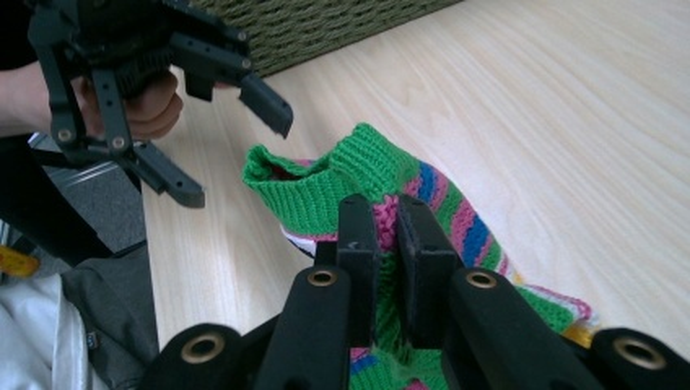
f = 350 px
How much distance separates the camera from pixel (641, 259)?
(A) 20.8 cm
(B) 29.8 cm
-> A
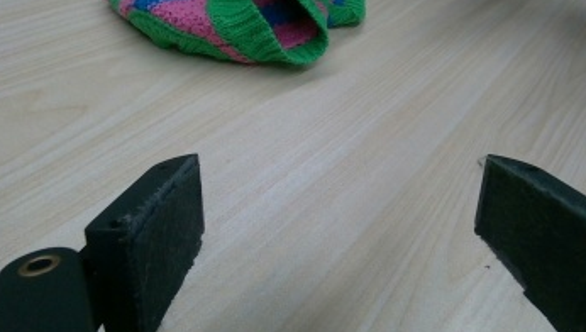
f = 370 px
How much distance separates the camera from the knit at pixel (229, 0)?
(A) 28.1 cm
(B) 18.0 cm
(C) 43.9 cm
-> B
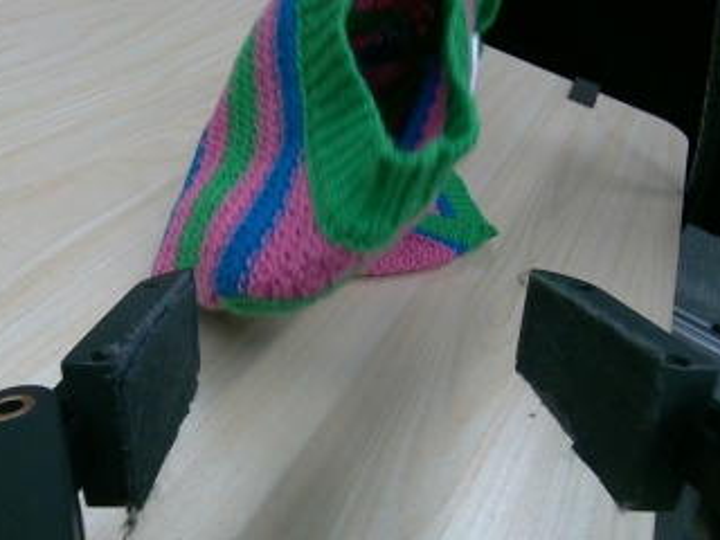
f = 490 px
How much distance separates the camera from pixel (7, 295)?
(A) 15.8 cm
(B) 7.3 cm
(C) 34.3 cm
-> A
